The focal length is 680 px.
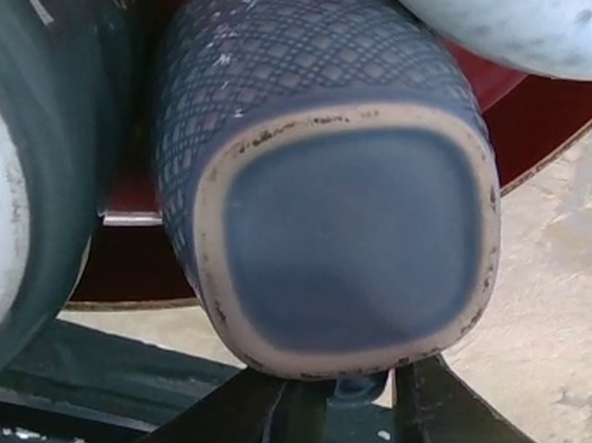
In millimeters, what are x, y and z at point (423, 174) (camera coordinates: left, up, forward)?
(-16, 6, 85)

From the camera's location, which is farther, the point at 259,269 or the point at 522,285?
the point at 522,285

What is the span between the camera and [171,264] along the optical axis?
178 mm

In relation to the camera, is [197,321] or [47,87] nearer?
[47,87]

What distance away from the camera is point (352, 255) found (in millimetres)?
86

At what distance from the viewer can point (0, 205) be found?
0.283 ft

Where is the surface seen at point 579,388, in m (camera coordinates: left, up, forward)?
(-0.111, -0.066, 0.252)

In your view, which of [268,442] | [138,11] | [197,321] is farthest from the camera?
[197,321]

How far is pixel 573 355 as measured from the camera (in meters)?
0.243

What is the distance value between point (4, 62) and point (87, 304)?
99 mm

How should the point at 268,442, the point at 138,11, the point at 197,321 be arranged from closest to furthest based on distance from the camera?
the point at 268,442 < the point at 138,11 < the point at 197,321

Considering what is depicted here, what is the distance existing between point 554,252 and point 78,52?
17.4cm

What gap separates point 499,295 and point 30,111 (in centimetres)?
17.6

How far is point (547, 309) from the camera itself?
0.230m

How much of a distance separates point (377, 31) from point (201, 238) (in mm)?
39

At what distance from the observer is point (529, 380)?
24.6 cm

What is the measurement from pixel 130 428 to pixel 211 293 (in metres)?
0.160

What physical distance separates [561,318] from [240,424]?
7.03 inches

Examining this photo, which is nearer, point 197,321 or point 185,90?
point 185,90

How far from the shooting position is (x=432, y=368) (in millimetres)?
106

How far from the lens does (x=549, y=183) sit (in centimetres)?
20.4

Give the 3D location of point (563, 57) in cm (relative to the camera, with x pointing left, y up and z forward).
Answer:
(-3.9, 2.4, 9.5)

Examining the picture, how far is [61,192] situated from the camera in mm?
89
